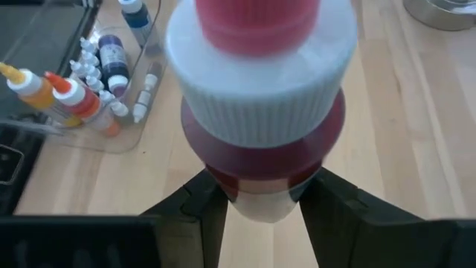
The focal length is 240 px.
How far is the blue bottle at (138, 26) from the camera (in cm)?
34.9
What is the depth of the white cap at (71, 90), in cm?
25.0
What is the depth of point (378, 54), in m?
0.391
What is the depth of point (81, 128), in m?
0.348
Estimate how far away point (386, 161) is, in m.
0.318
